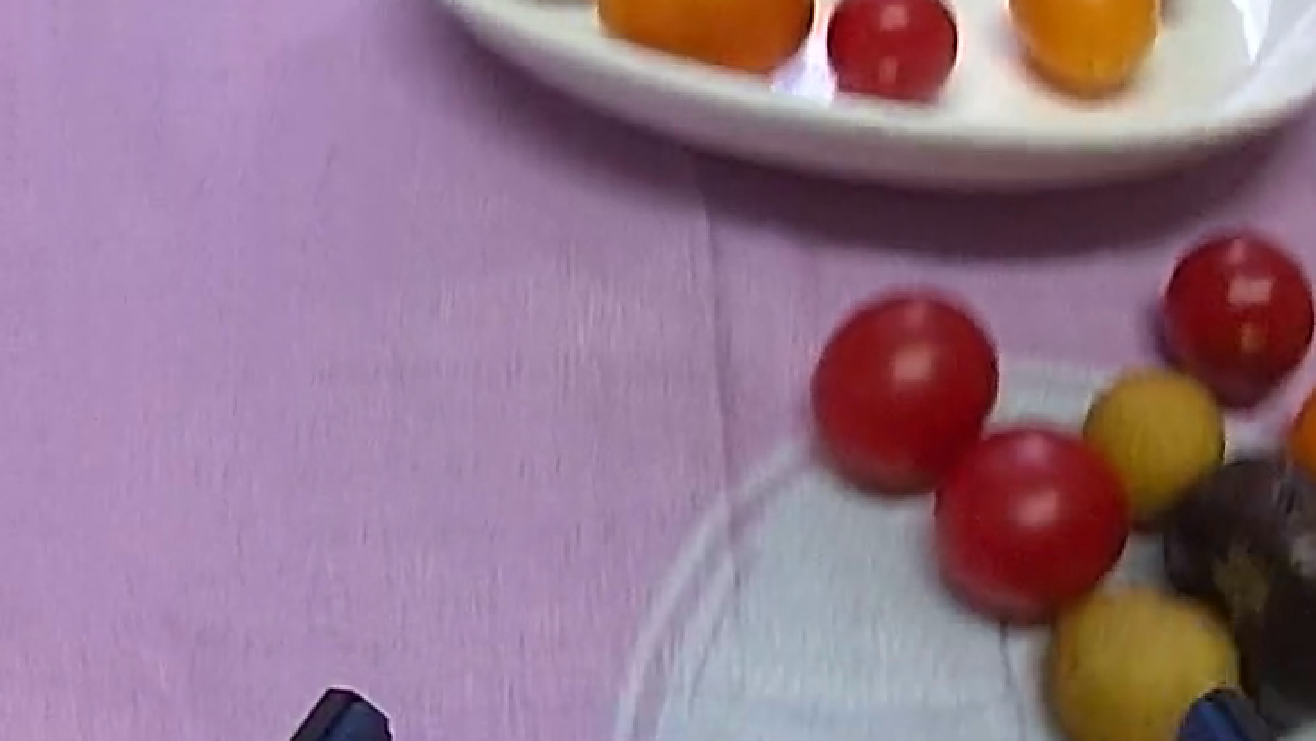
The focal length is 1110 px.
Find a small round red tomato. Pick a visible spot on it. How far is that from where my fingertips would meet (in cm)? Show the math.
Where the fingertips would meet: pixel (777, 704), depth: about 13.1 cm
Small round red tomato: pixel (900, 388), depth: about 16.9 cm
Forward = object depth - fingertip depth = 16.9 - 13.1 = 3.8 cm
Right of the fingertips: about 1.9 cm
Down from the fingertips: about -3.9 cm
Straight-line distance = sqrt(forward^2 + right^2 + down^2) = sqrt(3.8^2 + 1.9^2 + (-3.9)^2) = 5.8 cm
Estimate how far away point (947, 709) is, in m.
0.161
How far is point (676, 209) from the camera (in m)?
0.215
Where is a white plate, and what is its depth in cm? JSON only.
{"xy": [1259, 24], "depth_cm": 26.1}
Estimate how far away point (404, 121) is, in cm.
22.5
